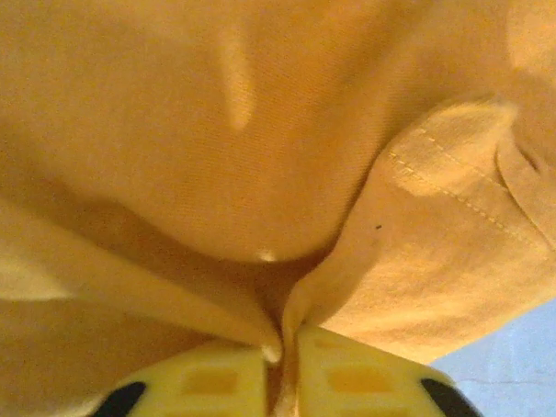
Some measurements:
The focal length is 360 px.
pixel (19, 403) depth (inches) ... 3.7
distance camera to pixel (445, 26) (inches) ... 3.9
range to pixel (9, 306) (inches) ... 3.5
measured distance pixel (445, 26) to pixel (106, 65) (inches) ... 3.5
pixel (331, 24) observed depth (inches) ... 3.7
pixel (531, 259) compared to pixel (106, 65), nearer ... pixel (106, 65)
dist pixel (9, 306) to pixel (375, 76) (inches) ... 4.4
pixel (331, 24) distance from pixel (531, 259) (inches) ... 3.8
